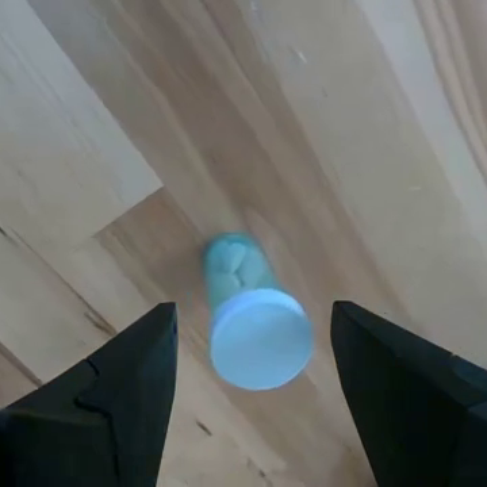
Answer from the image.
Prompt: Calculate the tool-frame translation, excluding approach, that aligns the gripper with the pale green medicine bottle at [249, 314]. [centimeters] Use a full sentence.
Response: In the wrist camera view, aligning the jaws with the pale green medicine bottle at [249, 314] takes a move of 0.4 centimeters left and 1.2 centimeters up.

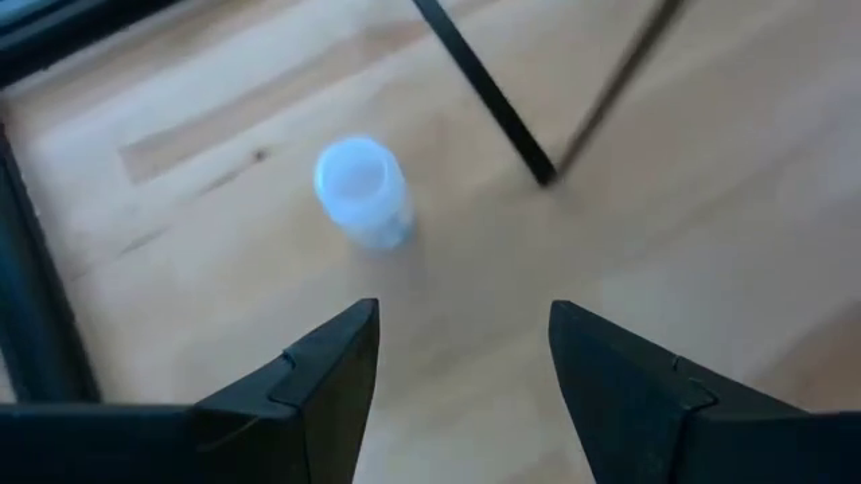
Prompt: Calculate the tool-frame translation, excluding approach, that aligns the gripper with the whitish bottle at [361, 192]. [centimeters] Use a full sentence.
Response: In the wrist camera view, aligning the jaws with the whitish bottle at [361, 192] takes a move of 3.9 centimeters left and 1.6 centimeters up.

